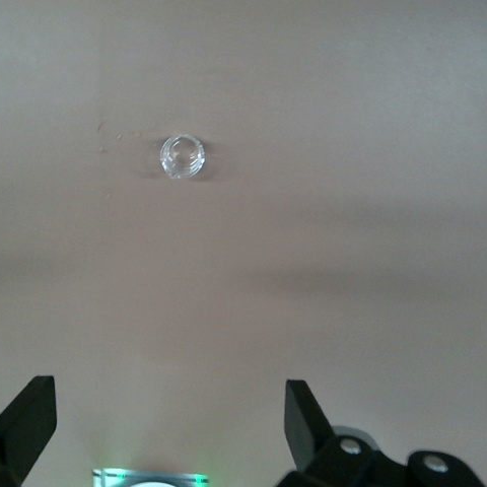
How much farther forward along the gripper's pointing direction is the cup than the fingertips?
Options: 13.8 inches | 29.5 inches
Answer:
13.8 inches
